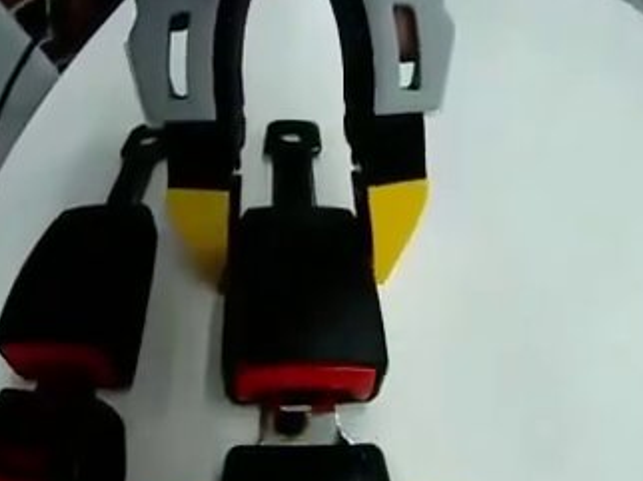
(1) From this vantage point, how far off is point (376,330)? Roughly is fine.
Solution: About 0.13 metres from the camera.
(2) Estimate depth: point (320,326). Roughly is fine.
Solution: About 0.13 metres from the camera.
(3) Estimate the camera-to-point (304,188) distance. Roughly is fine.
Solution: 0.18 metres.
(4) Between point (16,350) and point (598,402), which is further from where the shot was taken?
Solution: Point (598,402) is more distant.
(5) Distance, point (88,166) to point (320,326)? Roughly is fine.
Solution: Looks like 0.18 metres.
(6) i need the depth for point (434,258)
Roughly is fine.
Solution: I'd say 0.19 metres.
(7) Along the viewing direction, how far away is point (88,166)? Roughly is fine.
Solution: The camera is 0.22 metres from point (88,166).
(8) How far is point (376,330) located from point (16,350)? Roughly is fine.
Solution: Approximately 0.12 metres.
